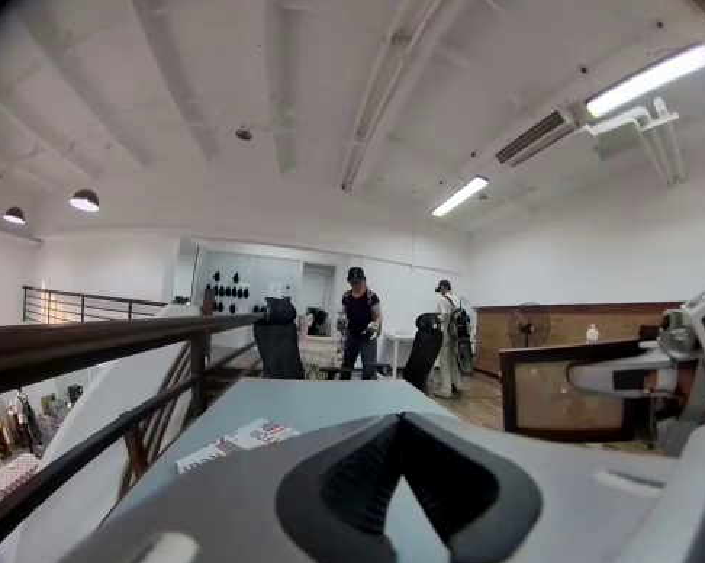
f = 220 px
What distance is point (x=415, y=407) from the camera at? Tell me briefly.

2.3 ft or so.

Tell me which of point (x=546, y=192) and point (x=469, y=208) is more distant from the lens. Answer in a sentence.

Point (x=469, y=208) sits farther back.

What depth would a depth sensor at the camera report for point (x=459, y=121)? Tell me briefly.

Close to 7.0 ft.

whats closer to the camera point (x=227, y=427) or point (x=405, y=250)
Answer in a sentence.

It looks like point (x=227, y=427) is nearer.

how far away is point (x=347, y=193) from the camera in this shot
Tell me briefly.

Somewhere near 13.3 ft.

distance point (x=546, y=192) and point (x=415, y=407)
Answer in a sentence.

That's roughly 12.2 ft.

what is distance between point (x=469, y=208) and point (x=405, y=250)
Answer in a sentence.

The distance is about 4.8 ft.

